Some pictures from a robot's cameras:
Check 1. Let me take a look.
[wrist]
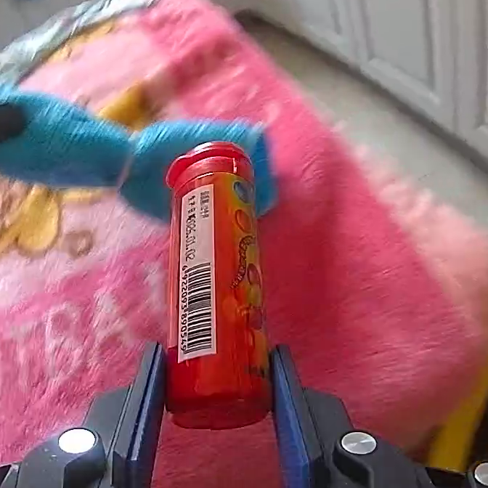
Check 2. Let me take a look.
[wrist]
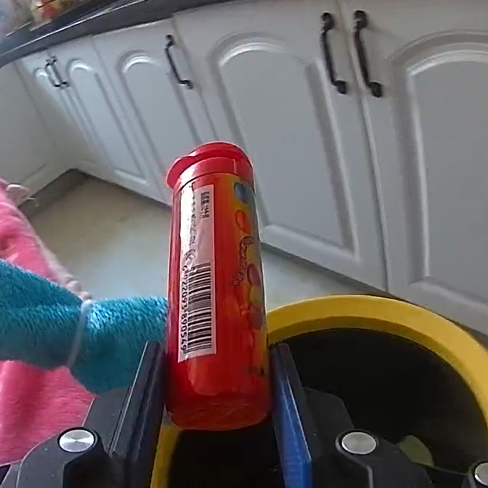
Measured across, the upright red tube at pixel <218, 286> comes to 2.7 cm.
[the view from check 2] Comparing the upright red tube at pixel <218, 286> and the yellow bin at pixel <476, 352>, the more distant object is the yellow bin.
